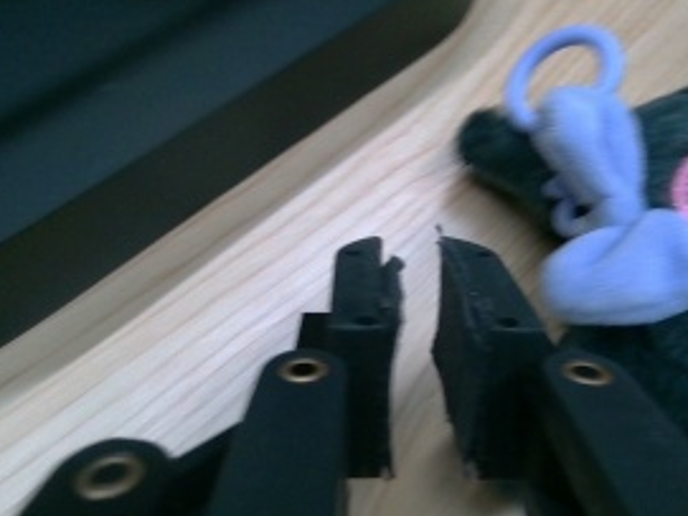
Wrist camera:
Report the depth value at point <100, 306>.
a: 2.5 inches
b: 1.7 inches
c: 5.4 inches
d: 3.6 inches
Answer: c
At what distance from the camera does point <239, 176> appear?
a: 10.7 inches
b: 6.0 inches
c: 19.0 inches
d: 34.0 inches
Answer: b
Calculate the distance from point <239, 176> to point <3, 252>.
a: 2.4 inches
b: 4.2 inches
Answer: a
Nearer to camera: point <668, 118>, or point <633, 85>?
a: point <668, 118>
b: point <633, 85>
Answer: a
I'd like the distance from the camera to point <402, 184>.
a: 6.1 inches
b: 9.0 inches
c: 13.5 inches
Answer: a
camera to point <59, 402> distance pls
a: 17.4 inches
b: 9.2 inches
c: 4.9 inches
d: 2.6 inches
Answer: c
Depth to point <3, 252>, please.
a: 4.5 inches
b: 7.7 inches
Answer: a
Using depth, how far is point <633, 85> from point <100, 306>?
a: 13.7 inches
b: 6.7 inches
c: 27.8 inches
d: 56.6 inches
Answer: b
